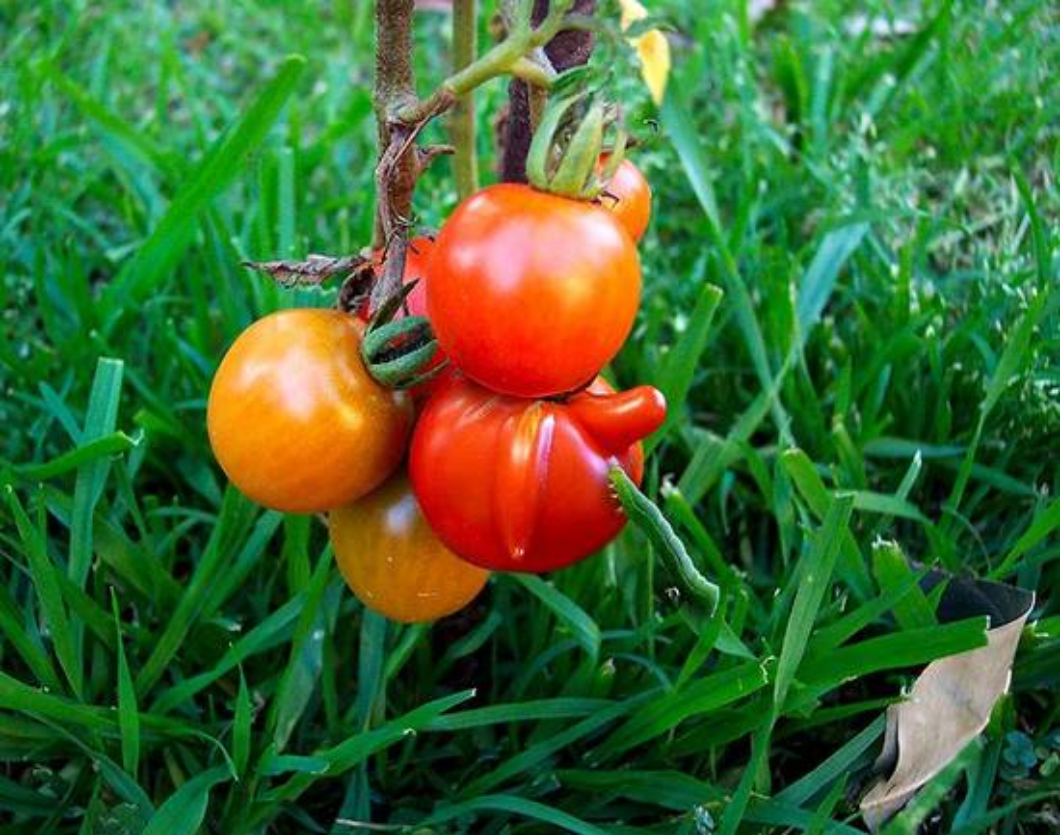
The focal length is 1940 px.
How far back from the lens is the green grass blade seen at <199, 193>?
The green grass blade seen at <199, 193> sits about 62.7 centimeters away.
How far away does the cluster of fruit seen at <463, 419> sit from the point where this was shot?
43.3 centimeters from the camera.
Depth of the yellow tomato seen at <305, 413> from the viewer?
Close to 43.8 centimeters.
is the ripening tomato seen at <527, 471> further away than 20 centimeters from cam
yes
